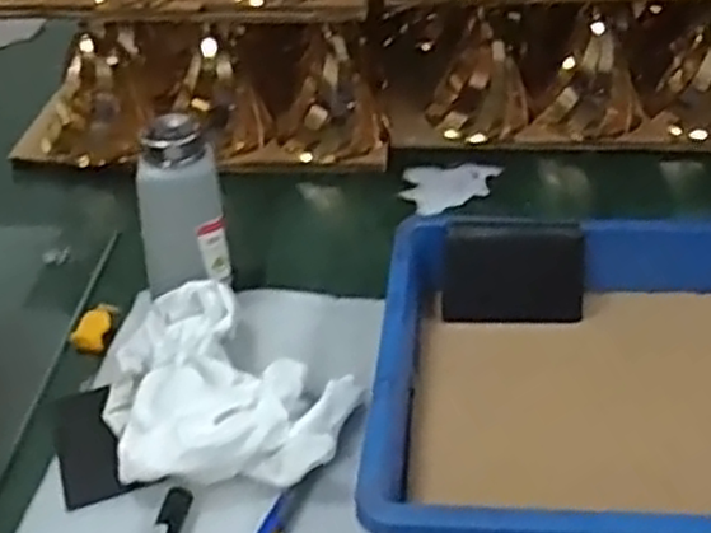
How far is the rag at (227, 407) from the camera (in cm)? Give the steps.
Edges: (109, 386), (363, 388)
Actual size ≈ 14.5 cm
Apparent size = √((363 − 109)² + (388 − 386)²) = 254 px
Focal length ≈ 920 px
Depth = focal length × actual size ÷ apparent size = 920 × 14.5 ÷ 254 = 52.5 cm
